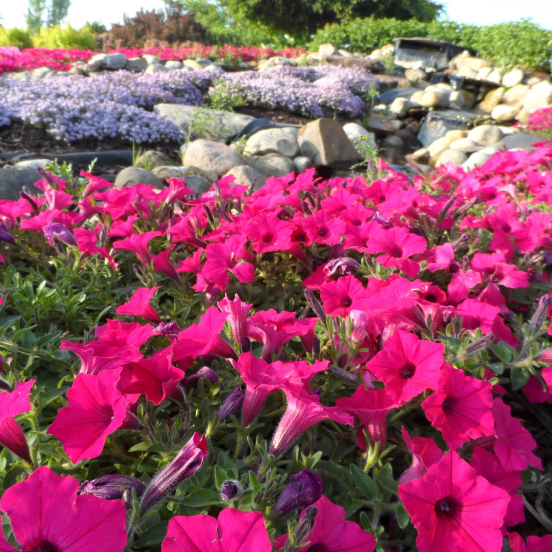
length (the flower bud @ (176, 471)) (centimeters):
5.8
the pink petunia flower @ (90, 414) span (centimeters):
6.3
the pink petunia flower @ (90, 414) z distance from camera (centimeters):
38.2
